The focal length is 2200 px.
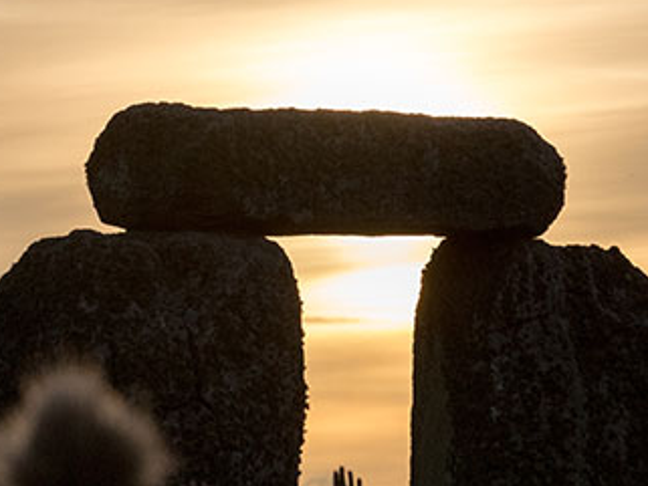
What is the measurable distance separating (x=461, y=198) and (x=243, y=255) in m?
1.63

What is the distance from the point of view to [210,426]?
1282 centimetres

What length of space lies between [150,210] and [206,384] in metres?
1.14

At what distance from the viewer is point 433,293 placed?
1441 cm

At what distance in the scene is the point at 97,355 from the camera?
12616mm

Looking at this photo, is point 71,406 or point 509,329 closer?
point 71,406

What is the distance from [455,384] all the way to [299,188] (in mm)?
1702

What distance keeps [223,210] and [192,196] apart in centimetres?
21

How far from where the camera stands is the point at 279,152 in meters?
13.4

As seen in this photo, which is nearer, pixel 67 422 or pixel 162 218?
pixel 67 422

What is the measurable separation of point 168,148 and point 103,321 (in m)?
1.21

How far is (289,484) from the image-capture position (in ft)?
43.2

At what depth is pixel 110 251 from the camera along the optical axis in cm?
1278

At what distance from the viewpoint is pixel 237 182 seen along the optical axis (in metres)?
13.2

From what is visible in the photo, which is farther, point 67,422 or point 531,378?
point 531,378

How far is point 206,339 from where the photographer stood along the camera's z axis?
42.1ft

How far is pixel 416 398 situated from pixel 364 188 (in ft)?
5.82

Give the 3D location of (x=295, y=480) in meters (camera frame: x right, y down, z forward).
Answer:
(-0.17, 1.43, 13.22)

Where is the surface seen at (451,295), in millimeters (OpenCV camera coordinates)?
(821, 339, 14246)

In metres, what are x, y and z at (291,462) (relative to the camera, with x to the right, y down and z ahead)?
(-0.19, 1.32, 13.22)

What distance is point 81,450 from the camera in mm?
2889
